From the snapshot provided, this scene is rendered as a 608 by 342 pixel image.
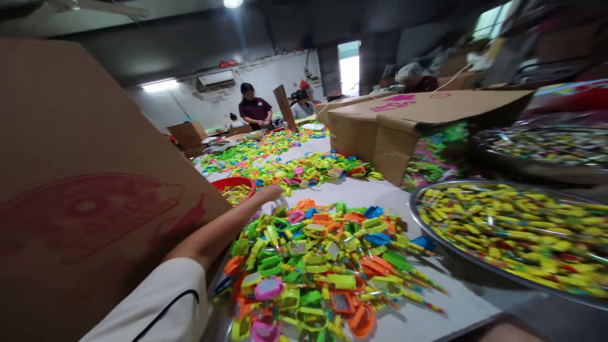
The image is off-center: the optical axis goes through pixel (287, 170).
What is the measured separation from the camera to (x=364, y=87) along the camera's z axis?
4929mm

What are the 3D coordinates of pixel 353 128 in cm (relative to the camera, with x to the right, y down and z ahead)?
(29.2, -25.0, 65.7)

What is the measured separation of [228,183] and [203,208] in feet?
1.247

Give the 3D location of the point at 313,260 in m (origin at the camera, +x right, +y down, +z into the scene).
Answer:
(0.061, 0.279, 0.347)

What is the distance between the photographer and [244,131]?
371.0 centimetres

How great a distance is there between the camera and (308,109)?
236.9 cm

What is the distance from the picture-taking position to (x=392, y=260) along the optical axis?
0.329m

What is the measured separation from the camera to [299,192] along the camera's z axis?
2.296ft

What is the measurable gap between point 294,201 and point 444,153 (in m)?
0.649

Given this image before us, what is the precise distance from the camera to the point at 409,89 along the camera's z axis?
1671mm

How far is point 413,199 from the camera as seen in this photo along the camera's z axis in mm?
414

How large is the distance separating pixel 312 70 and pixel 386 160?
499.4 cm

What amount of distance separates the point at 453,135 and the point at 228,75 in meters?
4.872

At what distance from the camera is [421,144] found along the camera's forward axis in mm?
607

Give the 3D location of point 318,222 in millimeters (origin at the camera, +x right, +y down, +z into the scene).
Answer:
(82, 181, 395)

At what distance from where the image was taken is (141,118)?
306 millimetres
